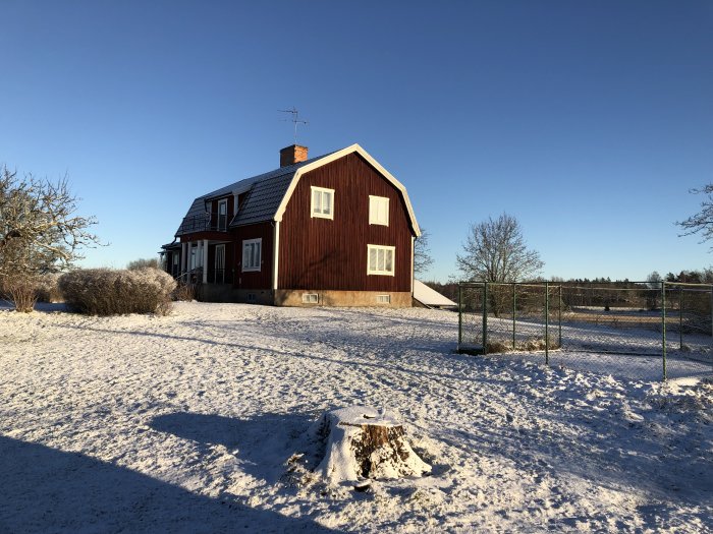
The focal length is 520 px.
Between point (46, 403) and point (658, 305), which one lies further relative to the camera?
point (658, 305)

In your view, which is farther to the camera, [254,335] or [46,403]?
[254,335]

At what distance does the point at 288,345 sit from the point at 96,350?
405 centimetres

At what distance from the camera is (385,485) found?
4.86 m

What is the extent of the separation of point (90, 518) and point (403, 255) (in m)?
24.0

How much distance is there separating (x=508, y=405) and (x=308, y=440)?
3.45 m

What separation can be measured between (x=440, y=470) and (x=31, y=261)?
46.0 ft

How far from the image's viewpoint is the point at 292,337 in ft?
44.9

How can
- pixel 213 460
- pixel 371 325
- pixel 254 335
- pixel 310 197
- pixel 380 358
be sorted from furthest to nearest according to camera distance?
pixel 310 197 → pixel 371 325 → pixel 254 335 → pixel 380 358 → pixel 213 460

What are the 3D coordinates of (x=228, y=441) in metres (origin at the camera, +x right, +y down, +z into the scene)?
(-1.43, 1.96, 5.83)

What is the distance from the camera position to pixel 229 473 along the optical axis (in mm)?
5031

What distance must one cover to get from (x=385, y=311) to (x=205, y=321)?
935 centimetres

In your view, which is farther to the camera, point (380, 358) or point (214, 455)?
point (380, 358)

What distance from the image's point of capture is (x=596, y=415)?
746 centimetres

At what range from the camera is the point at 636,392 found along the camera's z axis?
27.8ft

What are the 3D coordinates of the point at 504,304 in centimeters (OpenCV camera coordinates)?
(677, 172, 2381)

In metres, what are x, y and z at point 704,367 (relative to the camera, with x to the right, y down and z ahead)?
(7.50, 2.17, 11.23)

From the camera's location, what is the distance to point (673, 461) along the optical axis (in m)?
6.11

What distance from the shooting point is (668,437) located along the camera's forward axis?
6820 millimetres

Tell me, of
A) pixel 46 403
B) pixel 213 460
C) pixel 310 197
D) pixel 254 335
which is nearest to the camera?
pixel 213 460

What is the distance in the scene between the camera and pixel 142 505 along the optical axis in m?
4.45

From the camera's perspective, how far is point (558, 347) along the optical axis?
1289 centimetres

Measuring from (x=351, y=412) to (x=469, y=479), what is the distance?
1.34 metres
